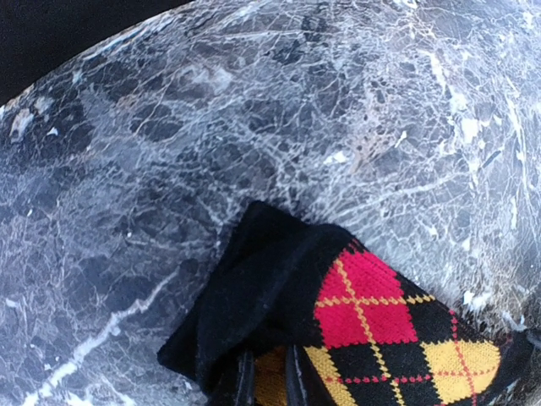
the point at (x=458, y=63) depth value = 10.7 cm
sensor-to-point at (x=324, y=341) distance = 9.1 cm
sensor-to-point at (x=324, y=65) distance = 10.3 cm
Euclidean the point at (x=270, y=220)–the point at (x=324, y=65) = 6.3 cm
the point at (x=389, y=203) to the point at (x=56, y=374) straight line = 16.4 cm
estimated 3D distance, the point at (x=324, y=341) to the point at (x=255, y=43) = 11.3 cm
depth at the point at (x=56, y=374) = 9.4 cm
